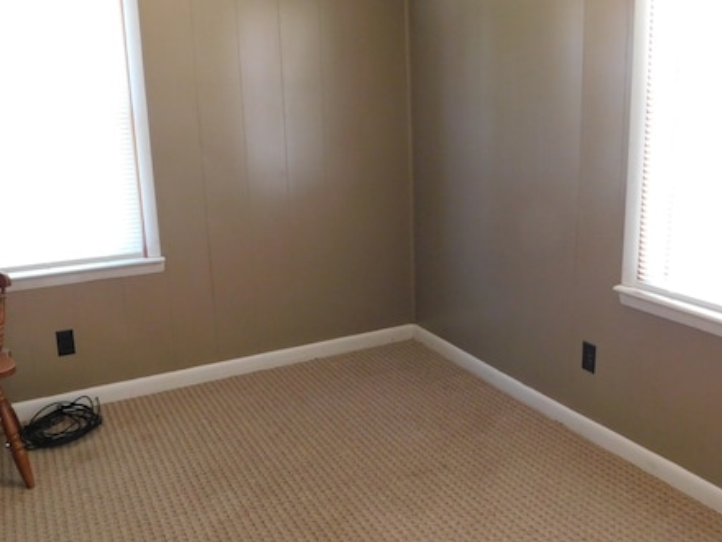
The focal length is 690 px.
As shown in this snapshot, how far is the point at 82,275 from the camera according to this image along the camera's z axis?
2.98 metres

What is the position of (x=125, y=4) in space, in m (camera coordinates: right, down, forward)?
(-0.97, -1.11, 2.85)

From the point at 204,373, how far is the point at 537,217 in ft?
5.62

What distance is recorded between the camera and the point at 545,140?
265 centimetres

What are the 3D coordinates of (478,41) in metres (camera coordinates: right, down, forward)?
(0.50, -0.98, 2.92)

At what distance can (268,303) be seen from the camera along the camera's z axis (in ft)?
11.2

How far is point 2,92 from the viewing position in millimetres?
2751

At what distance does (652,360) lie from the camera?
2379 mm

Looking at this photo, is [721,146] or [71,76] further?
[71,76]

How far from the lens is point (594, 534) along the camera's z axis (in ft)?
7.03

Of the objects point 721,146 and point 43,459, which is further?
point 43,459

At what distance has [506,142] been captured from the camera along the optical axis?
9.39ft

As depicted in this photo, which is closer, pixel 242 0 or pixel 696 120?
pixel 696 120

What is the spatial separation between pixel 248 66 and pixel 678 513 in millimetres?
2446

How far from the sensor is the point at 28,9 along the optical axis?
2.72 meters

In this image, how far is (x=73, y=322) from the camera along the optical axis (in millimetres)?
3026

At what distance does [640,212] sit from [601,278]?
307 mm

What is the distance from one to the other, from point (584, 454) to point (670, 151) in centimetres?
114

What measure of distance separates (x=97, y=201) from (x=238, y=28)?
0.98 meters

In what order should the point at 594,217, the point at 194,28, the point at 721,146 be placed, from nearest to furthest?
1. the point at 721,146
2. the point at 594,217
3. the point at 194,28

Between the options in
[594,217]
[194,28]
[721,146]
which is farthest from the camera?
[194,28]

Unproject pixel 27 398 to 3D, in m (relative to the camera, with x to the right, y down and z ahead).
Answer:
(-1.43, 0.54, 3.01)

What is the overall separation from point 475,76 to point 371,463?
167cm
